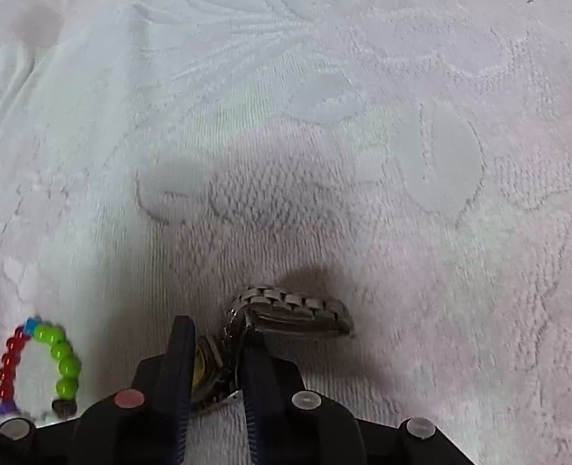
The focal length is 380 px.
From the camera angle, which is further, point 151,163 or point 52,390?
point 151,163

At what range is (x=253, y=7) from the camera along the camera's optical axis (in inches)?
8.79

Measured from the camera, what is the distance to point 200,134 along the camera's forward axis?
0.173 metres

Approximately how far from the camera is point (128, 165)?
0.177 m

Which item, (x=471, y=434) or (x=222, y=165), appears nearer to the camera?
(x=471, y=434)

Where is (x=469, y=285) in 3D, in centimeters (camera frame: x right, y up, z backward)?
(6.5, -1.8, -12.0)

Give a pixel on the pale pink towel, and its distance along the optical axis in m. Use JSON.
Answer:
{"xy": [389, 106], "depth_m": 0.157}

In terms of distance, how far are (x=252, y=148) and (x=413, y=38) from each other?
108mm

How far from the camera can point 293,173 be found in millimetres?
152

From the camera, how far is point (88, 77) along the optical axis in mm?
251

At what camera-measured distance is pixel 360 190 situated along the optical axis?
0.143 meters

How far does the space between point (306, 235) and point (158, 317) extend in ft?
0.217

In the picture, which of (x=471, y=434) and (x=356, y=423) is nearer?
(x=356, y=423)

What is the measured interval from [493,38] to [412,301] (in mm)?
153

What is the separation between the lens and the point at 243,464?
11.0 cm

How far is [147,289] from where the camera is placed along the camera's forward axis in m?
0.146

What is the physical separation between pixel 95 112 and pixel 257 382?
211 millimetres

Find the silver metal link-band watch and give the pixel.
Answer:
(286, 310)

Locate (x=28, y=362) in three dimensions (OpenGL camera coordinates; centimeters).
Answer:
(-12.5, -6.7, -14.6)
